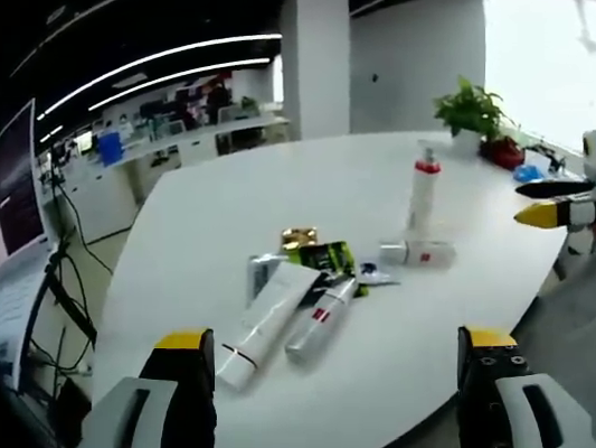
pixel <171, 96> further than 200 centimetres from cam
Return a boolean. True
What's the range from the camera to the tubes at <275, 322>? 24 centimetres
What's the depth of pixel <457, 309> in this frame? 24 centimetres
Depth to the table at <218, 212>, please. 54 centimetres
